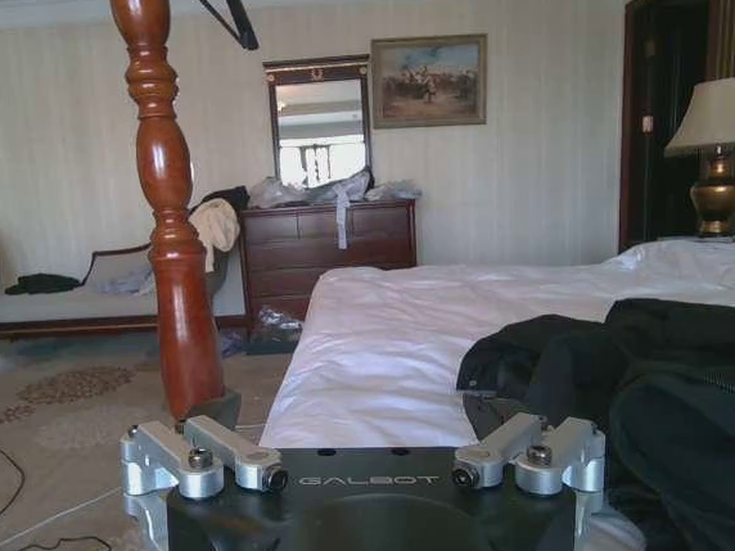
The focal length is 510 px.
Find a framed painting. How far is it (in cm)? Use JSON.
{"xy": [428, 78], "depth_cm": 362.7}
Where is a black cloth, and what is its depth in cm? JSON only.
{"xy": [43, 281], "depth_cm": 375.5}
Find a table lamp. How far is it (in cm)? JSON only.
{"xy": [704, 132], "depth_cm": 232.5}
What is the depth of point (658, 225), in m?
3.574
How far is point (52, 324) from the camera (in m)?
3.225
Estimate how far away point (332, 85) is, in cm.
360.9
